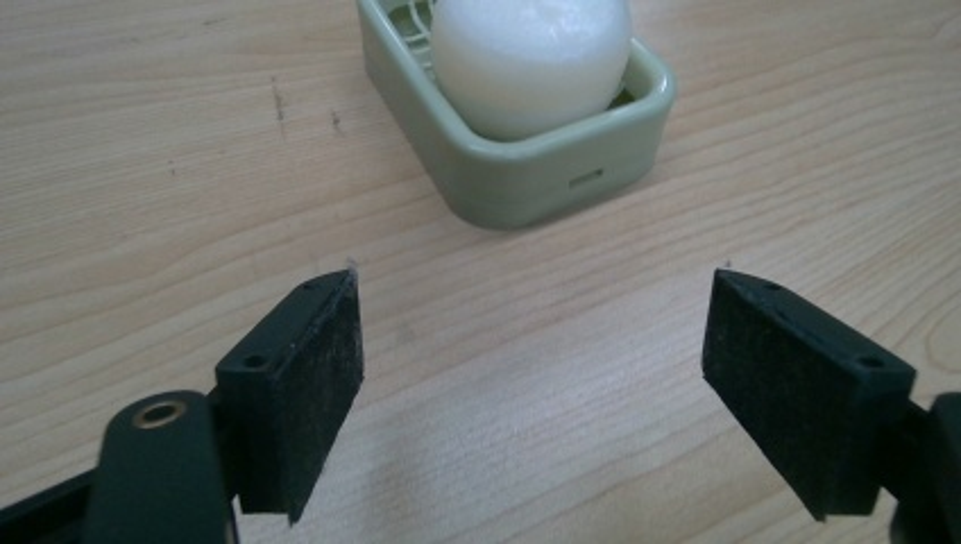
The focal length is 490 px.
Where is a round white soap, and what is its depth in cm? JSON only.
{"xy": [529, 53], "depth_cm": 14.4}
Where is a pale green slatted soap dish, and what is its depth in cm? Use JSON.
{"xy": [511, 184], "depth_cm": 15.6}
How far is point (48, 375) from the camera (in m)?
0.141
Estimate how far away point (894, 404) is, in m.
0.063
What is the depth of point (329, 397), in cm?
8.0
